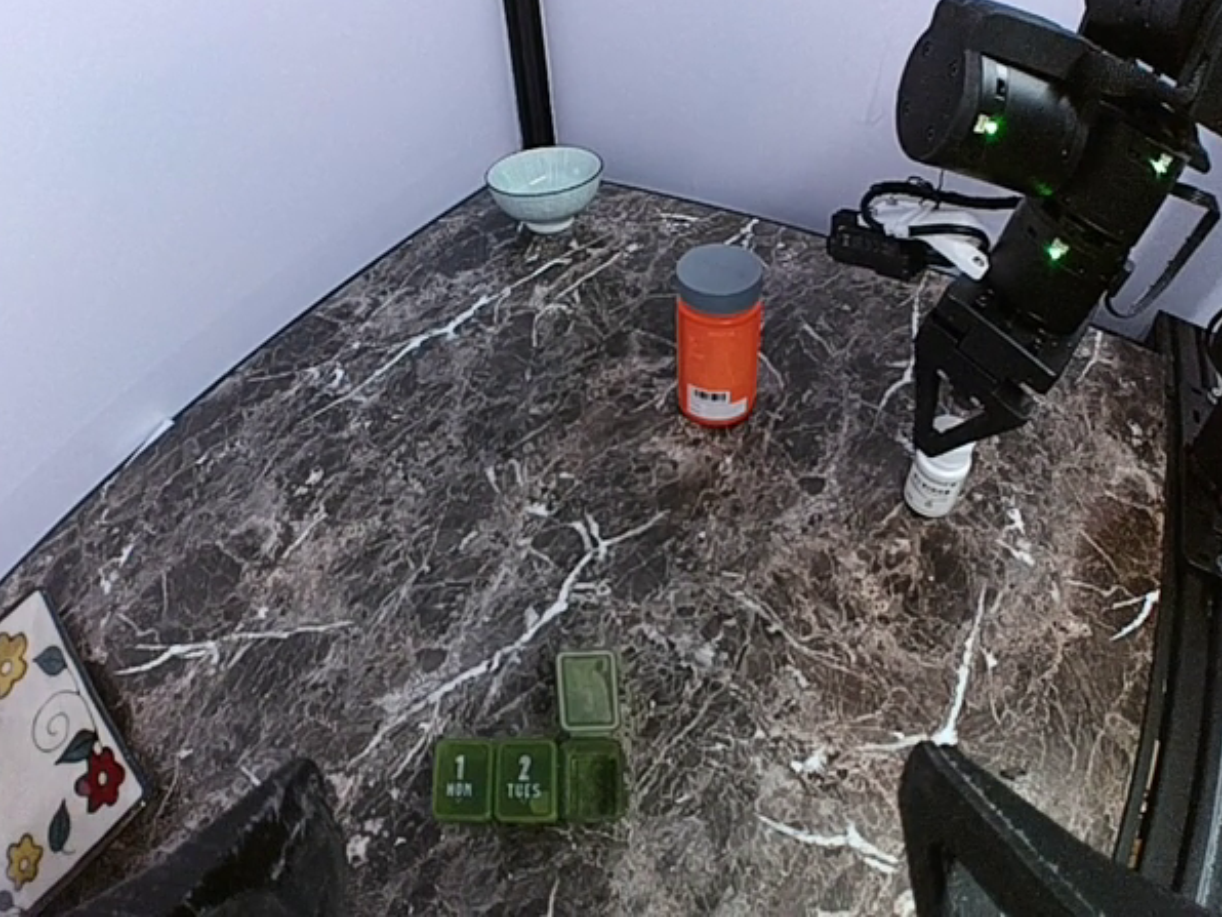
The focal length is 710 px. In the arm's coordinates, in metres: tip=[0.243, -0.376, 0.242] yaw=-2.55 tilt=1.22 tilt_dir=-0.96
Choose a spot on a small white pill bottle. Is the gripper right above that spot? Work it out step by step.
Small white pill bottle: pixel (938, 476)
Going straight down, the gripper lands: below the picture
Error right in the picture ≈ 0.174 m
Error up in the picture ≈ 0.219 m
Picture right, in the arm's axes = (cos(yaw), sin(yaw)) = (cos(-2.55), sin(-2.55)) = (-0.830, -0.558)
Picture up, in the arm's axes = (-sin(yaw), cos(yaw)) = (0.558, -0.830)
Move = error right × picture right + error up × picture up = 0.174 × (-0.830, -0.558) + 0.219 × (0.558, -0.830) = (-0.022, -0.279) m
New position = tip + move = (0.243, -0.376) + (-0.022, -0.279) = (0.221, -0.655) m
Distance to move = √((-0.022)² + (-0.279)²) = 0.280 m
Lined up (within 0.02 m)? 0.280 ≥ 0.02, so no
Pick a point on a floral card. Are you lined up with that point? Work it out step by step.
Floral card: pixel (58, 784)
Going straight down, the gripper lands: below the picture
Error right in the picture ≈ -0.338 m
Error up in the picture ≈ 0.033 m
Picture right, in the arm's axes = (cos(yaw), sin(yaw)) = (cos(-2.55), sin(-2.55)) = (-0.830, -0.558)
Picture up, in the arm's axes = (-sin(yaw), cos(yaw)) = (0.558, -0.830)
Move = error right × picture right + error up × picture up = -0.338 × (-0.830, -0.558) + 0.033 × (0.558, -0.830) = (0.299, 0.161) m
New position = tip + move = (0.243, -0.376) + (0.299, 0.161) = (0.542, -0.215) m
Distance to move = √(0.299² + 0.161²) = 0.340 m
Lined up (within 0.02 m)? 0.340 ≥ 0.02, so no
